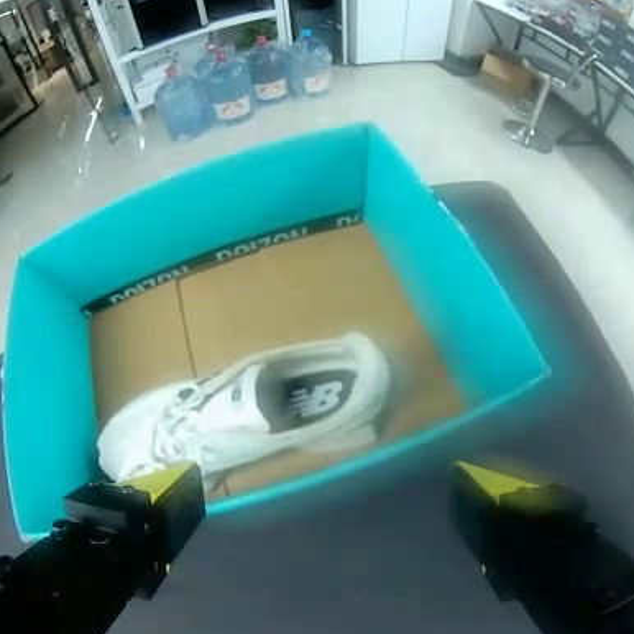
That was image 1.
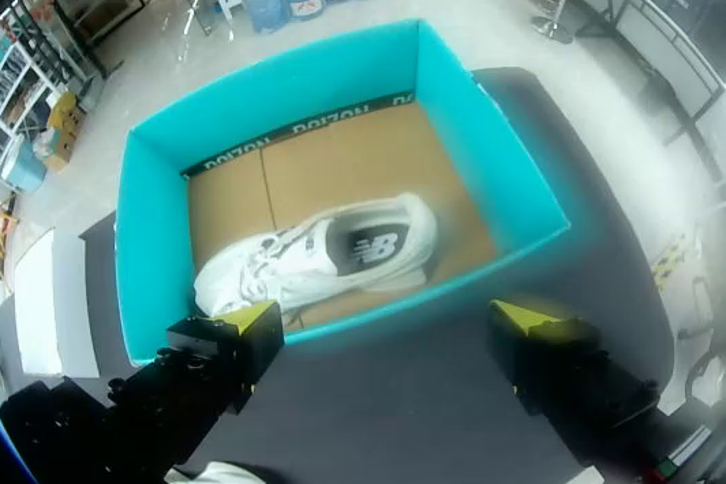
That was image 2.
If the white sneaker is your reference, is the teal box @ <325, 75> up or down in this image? Up
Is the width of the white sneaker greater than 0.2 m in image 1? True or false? False
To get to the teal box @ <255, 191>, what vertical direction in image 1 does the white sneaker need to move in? Up
